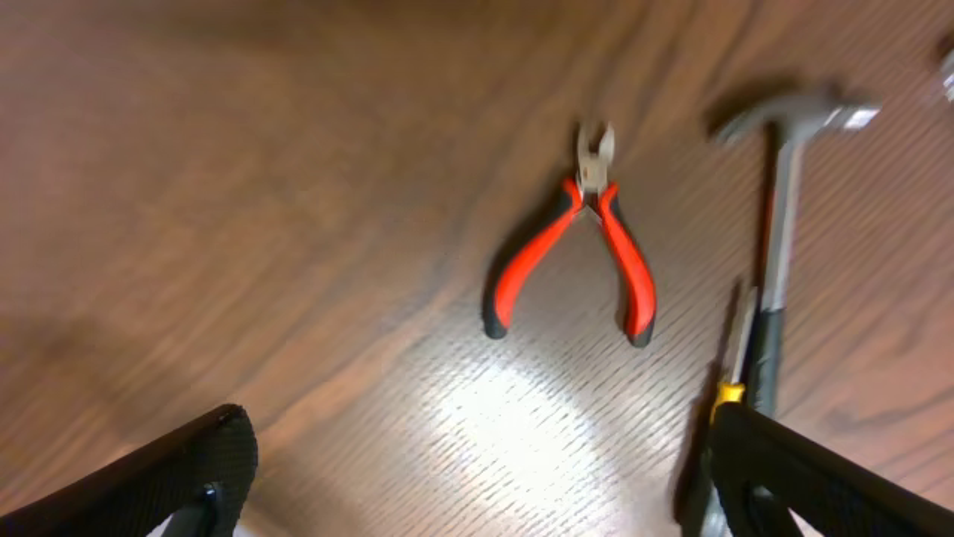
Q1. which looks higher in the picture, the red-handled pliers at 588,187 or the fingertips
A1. the red-handled pliers at 588,187

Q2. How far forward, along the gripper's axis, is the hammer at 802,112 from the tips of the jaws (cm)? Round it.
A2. 15 centimeters

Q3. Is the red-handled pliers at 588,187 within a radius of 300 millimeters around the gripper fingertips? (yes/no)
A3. yes

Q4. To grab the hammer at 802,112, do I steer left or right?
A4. right

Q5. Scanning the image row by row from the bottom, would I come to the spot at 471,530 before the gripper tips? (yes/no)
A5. yes

